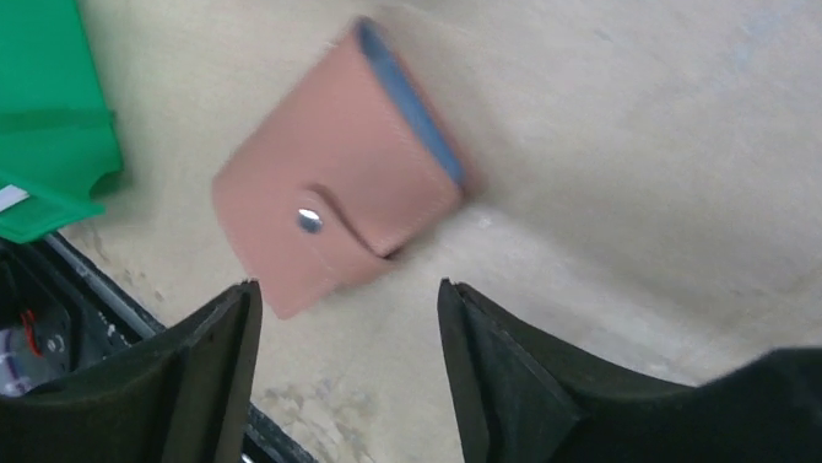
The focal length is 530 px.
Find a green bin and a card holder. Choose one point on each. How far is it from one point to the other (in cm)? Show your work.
Green bin: at (3, 118), depth ≈ 27.3 cm
Card holder: at (342, 177), depth ≈ 18.8 cm
Difference in the image plane ≈ 18.1 cm
Depth difference = 27.3 - 18.8 = 8.5 cm
Straight-line distance = √(difference in the image plane² + depth difference²) = √(18.1² + 8.5²) = 20.0 cm
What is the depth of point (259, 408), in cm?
28.7
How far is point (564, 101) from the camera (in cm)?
16.3
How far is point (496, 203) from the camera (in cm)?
18.3
